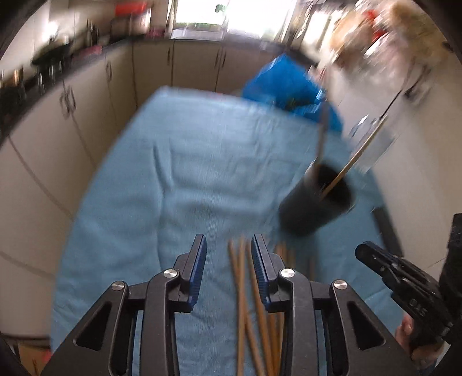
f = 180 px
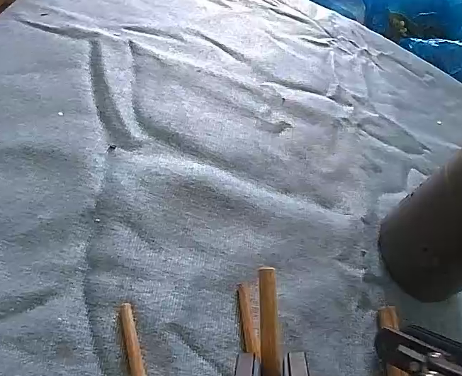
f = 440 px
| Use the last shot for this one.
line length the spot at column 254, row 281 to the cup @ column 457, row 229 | 4.7 inches |
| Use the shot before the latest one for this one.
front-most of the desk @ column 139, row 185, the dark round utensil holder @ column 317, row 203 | the dark round utensil holder |
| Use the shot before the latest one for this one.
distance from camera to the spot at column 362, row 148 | 7.5 inches |
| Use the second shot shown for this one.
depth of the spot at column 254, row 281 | 9.1 inches |
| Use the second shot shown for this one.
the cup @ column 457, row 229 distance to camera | 8.8 inches |
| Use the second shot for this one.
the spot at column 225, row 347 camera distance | 7.9 inches |
